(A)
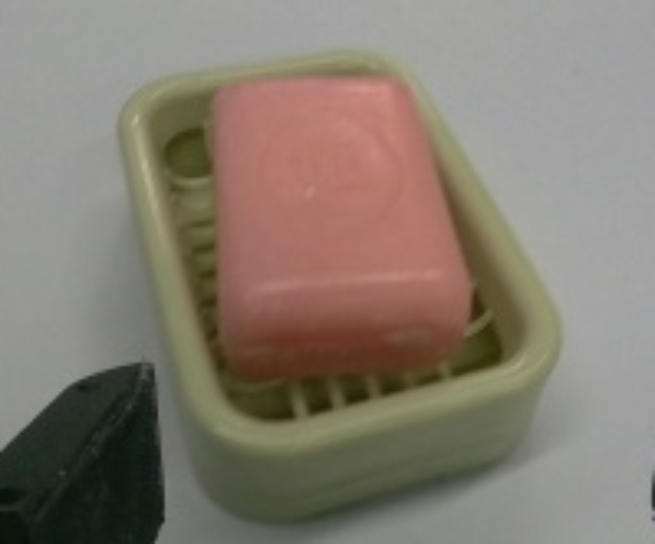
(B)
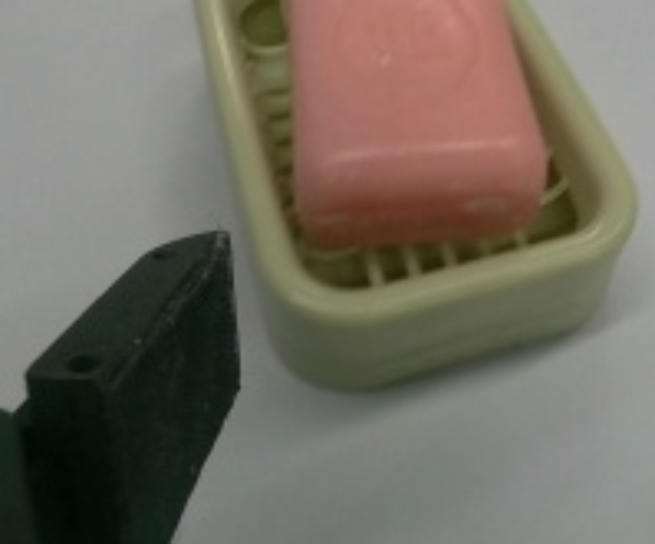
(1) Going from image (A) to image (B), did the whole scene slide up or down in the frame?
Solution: up
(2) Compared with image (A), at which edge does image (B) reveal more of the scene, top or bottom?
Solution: bottom
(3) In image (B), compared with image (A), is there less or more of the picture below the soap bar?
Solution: more
